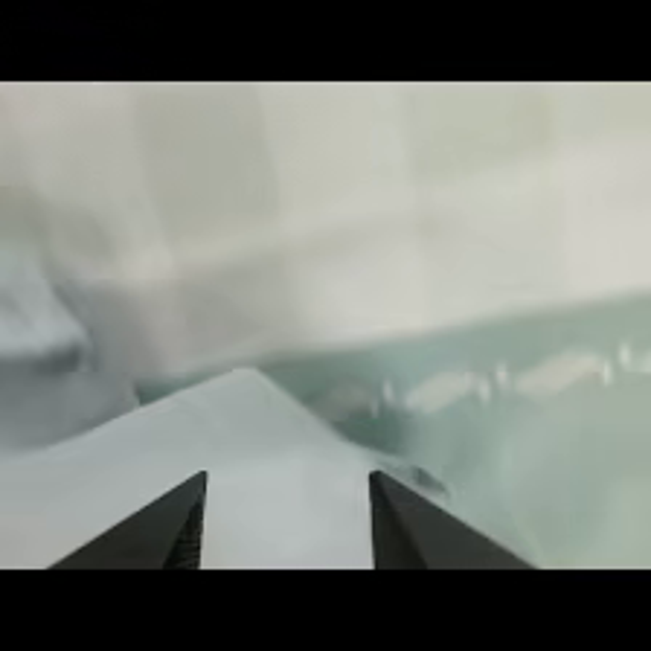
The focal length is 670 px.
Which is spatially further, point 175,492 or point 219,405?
point 219,405

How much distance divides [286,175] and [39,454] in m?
0.145

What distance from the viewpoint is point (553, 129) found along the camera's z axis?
196 millimetres

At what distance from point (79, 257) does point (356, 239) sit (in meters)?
0.098

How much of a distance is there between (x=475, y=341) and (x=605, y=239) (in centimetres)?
4.8

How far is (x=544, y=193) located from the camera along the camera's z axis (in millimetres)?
201

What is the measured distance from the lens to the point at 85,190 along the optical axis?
230 millimetres

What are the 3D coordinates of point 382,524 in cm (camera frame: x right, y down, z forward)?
(2.7, 4.4, 17.9)

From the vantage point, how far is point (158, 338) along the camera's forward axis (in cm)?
23.8

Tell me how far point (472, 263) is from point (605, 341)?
47mm

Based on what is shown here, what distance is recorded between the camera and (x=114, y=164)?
226 millimetres

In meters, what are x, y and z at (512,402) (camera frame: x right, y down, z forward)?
(0.075, 0.013, 0.216)

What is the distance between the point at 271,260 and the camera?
8.73 inches

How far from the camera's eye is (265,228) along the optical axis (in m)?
0.219

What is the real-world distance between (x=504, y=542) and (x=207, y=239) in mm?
145

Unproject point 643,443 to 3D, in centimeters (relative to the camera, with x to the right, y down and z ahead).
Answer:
(11.4, 2.6, 21.1)

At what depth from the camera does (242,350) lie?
23.3 centimetres

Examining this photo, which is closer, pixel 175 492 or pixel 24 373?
pixel 175 492

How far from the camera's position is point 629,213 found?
0.197 meters

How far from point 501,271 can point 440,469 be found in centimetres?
7.0
